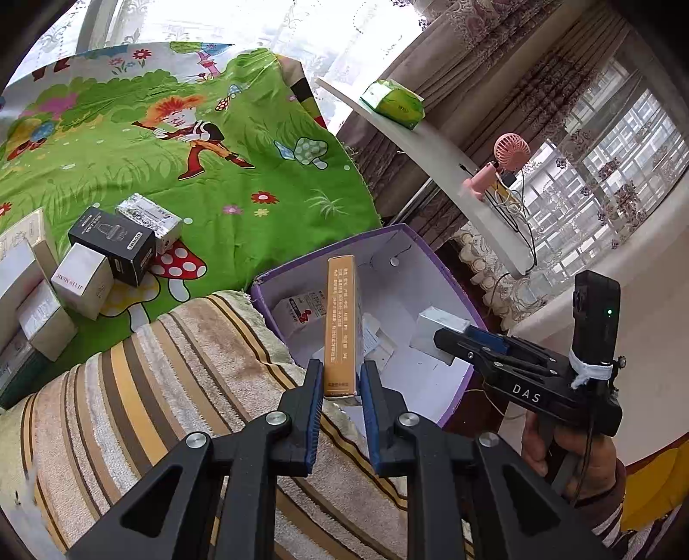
the surface at (342, 346) ↔ the surface at (544, 326) distance: 152.5 centimetres
depth reading for the surface at (342, 346): 11.8 centimetres
the surface at (124, 233) → the surface at (464, 158) length: 101.9 centimetres
distance camera to the surface at (401, 136): 47.3 centimetres
spatial distance the surface at (324, 145) to the surface at (297, 488): 43.8 centimetres
nearest to cam (the surface at (464, 158)|the surface at (544, 326)): the surface at (464, 158)
